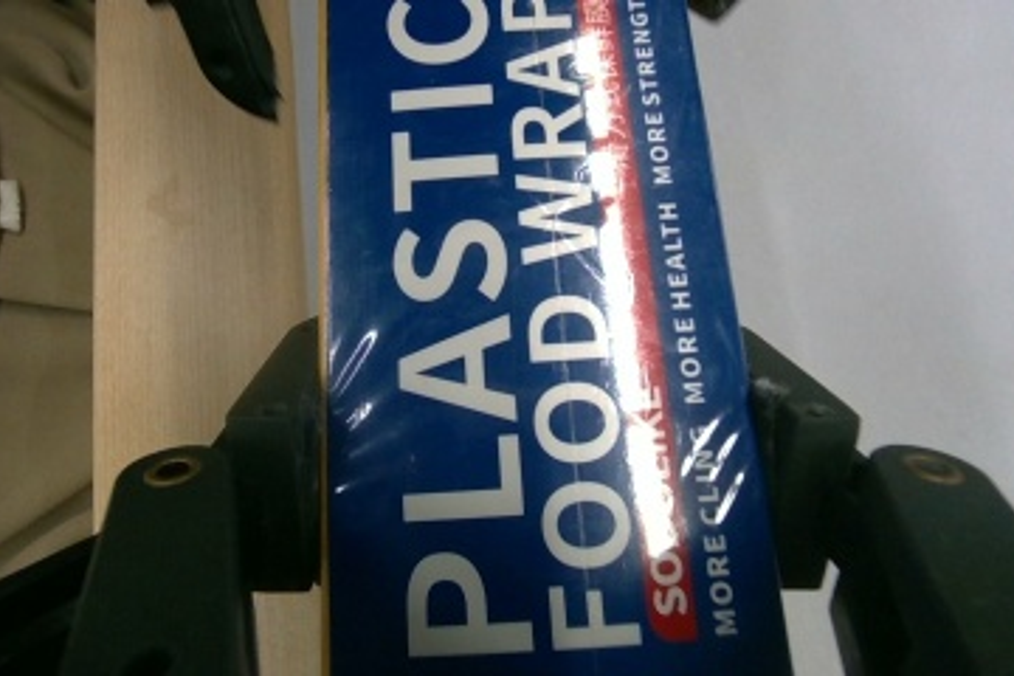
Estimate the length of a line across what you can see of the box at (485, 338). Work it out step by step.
True span ≈ 4.7 cm
Edge pixels: (325, 338), (739, 338)
Apparent span = 739 - 325 = 414 px
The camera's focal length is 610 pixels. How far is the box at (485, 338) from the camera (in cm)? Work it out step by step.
Depth = focal length * true span / apparent span = 610 * 4.7 / 414 = 6.9 cm
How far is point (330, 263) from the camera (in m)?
0.07
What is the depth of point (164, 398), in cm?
19.1
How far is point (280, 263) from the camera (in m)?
0.20
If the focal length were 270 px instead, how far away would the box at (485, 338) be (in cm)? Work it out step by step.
Depth = focal length * true span / apparent span = 270 * 4.7 / 414 = 3.1 cm
